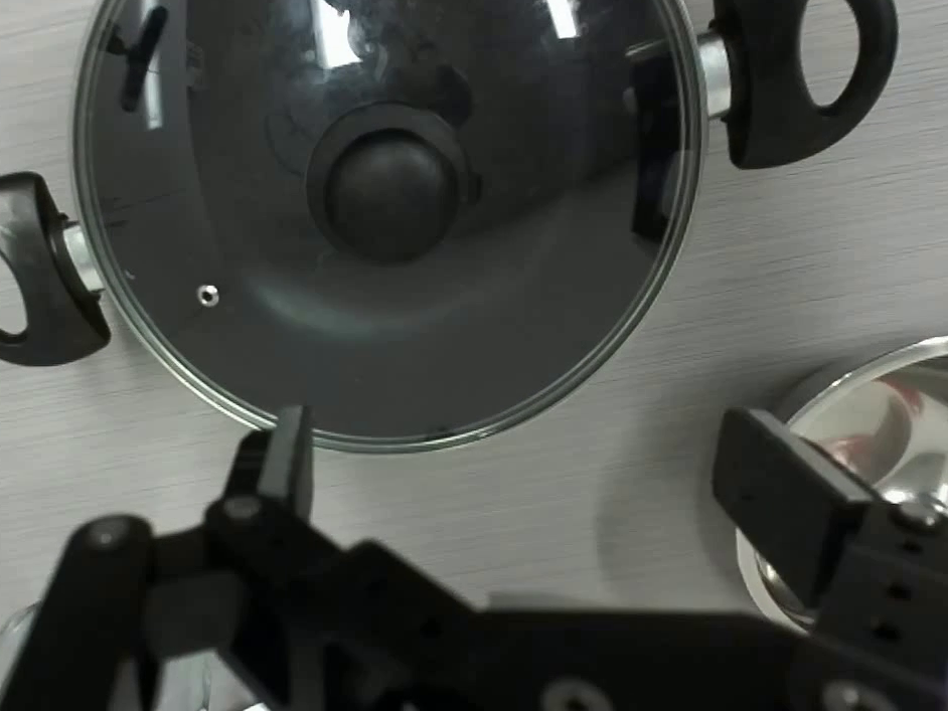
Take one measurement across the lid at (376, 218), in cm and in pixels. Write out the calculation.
Actual size ≈ 24.3 cm
Opposite edges: (83, 218), (686, 218)
Size in the image = 686 − 83 = 603 px
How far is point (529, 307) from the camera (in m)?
0.307
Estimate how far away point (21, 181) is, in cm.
30.6
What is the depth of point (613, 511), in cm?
47.7
